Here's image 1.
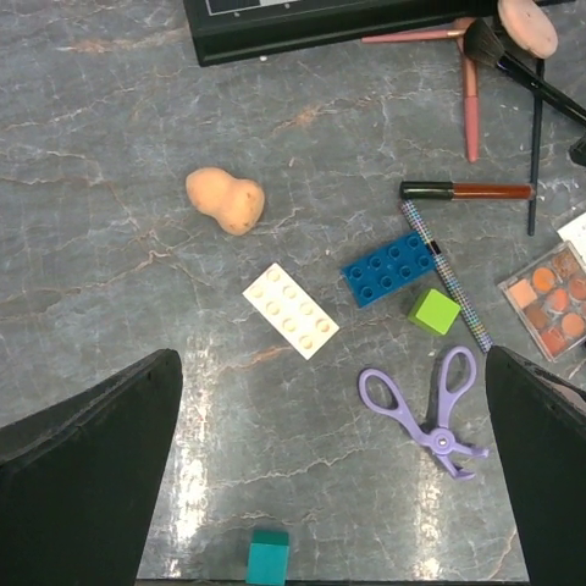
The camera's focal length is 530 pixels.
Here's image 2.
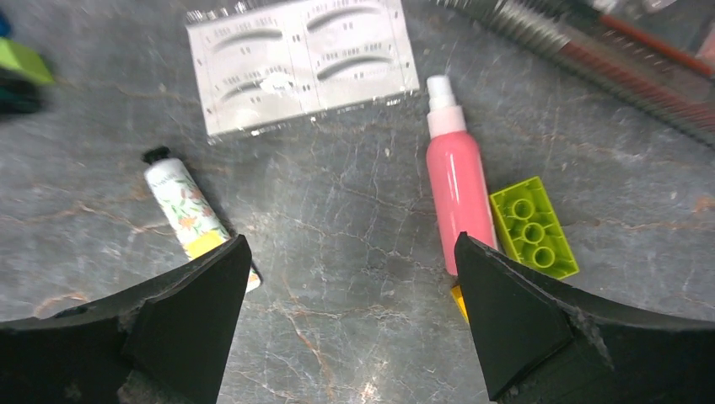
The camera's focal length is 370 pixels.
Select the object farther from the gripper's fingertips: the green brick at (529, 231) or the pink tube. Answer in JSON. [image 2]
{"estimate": "green brick"}

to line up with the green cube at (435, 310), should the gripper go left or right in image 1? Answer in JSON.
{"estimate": "right"}

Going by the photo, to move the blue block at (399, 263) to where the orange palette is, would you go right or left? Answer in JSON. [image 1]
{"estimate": "right"}

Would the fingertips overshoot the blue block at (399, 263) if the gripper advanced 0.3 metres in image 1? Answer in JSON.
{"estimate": true}

